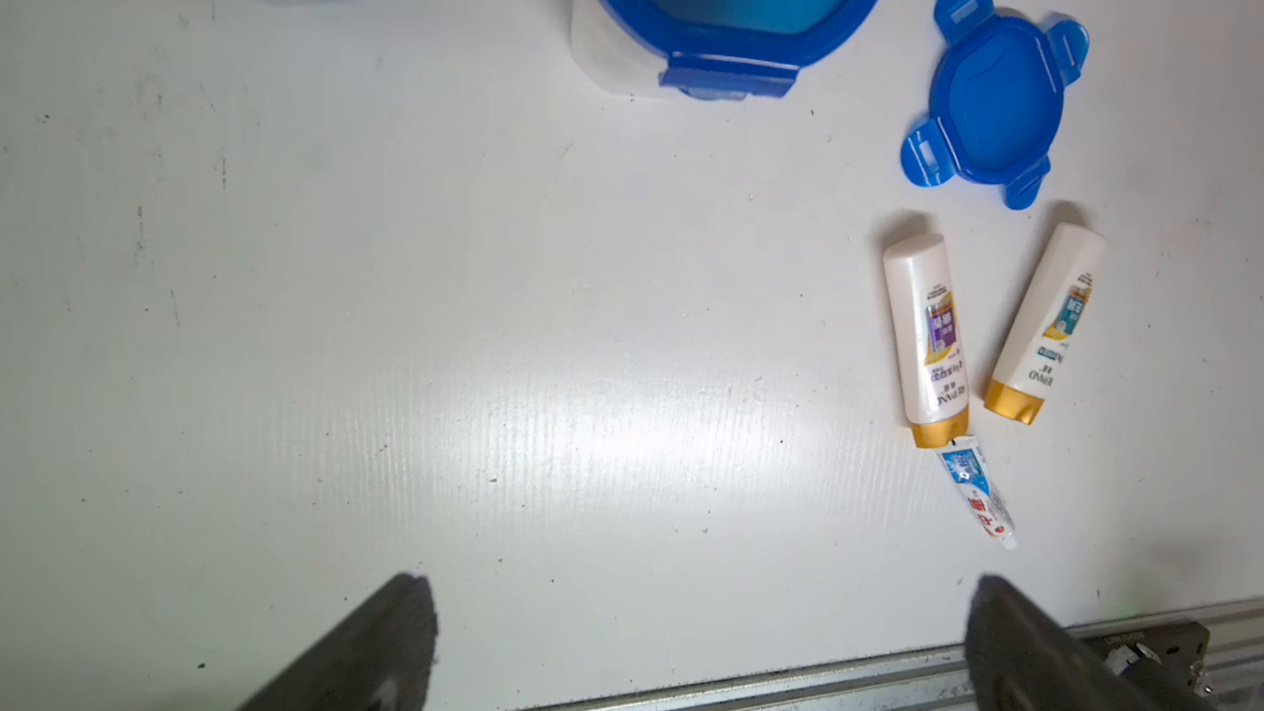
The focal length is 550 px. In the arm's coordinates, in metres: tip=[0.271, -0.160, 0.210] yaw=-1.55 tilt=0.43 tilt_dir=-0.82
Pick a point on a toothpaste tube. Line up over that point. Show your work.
Toothpaste tube: at (965, 461)
Where the gripper would land: (577, 330)
Error right in the picture ≈ 0.240 m
Error up in the picture ≈ -0.098 m
Picture right, in the arm's axes = (cos(yaw), sin(yaw)) = (cos(-1.55), sin(-1.55)) = (0.021, -1.000)
Picture up, in the arm's axes = (-sin(yaw), cos(yaw)) = (1.000, 0.021)
Move = error right · picture right + error up · picture up = 0.240 · (0.021, -1.000) + (-0.098) · (1.000, 0.021) = (-0.093, -0.242) m
Goal = tip + move = (0.271, -0.160) + (-0.093, -0.242) = (0.178, -0.402) m
Length of the move = √((-0.093)² + (-0.242)²) = 0.259 m
Lined up before moving (within 0.02 m)? 0.259 ≥ 0.02, so no
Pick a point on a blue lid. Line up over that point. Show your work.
Blue lid: at (1008, 67)
Where the gripper would land: (577, 330)
Error right in the picture ≈ 0.243 m
Error up in the picture ≈ 0.127 m
Picture right, in the arm's axes = (cos(yaw), sin(yaw)) = (cos(-1.55), sin(-1.55)) = (0.021, -1.000)
Picture up, in the arm's axes = (-sin(yaw), cos(yaw)) = (1.000, 0.021)
Move = error right · picture right + error up · picture up = 0.243 · (0.021, -1.000) + 0.127 · (1.000, 0.021) = (0.132, -0.240) m
Goal = tip + move = (0.271, -0.160) + (0.132, -0.240) = (0.403, -0.400) m
Length of the move = √(0.132² + (-0.240)²) = 0.274 m
Lined up before moving (within 0.02 m)? 0.274 ≥ 0.02, so no
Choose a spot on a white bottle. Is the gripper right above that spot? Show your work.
White bottle: at (1057, 298)
Where the gripper would land: (577, 330)
Error right in the picture ≈ 0.283 m
Error up in the picture ≈ 0.002 m
Picture right, in the arm's axes = (cos(yaw), sin(yaw)) = (cos(-1.55), sin(-1.55)) = (0.021, -1.000)
Picture up, in the arm's axes = (-sin(yaw), cos(yaw)) = (1.000, 0.021)
Move = error right · picture right + error up · picture up = 0.283 · (0.021, -1.000) + 0.002 · (1.000, 0.021) = (0.008, -0.283) m
Goal = tip + move = (0.271, -0.160) + (0.008, -0.283) = (0.279, -0.443) m
Length of the move = √(0.008² + (-0.283)²) = 0.283 m
Lined up (within 0.02 m)? 0.283 ≥ 0.02, so no
